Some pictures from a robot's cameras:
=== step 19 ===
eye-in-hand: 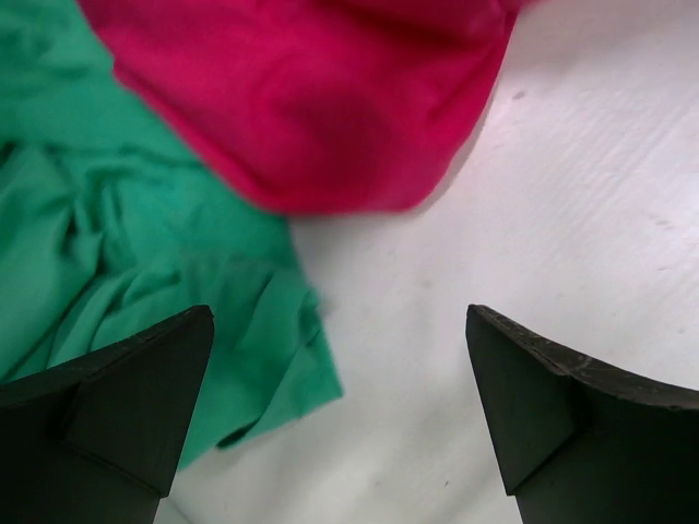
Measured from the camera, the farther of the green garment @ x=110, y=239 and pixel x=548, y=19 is the green garment @ x=110, y=239.
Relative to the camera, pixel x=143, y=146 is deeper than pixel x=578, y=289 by 4.5 cm.
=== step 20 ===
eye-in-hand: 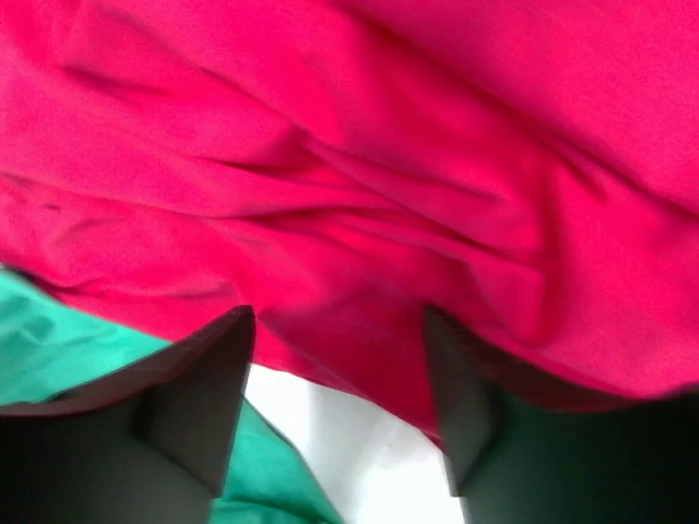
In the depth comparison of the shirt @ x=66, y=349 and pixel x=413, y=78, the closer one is pixel x=413, y=78.
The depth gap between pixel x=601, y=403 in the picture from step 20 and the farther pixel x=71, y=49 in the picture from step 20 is 8.0 cm.
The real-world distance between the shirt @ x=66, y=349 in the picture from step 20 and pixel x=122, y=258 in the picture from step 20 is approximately 8.0 cm.
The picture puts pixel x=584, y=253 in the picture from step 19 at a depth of 16.5 cm.
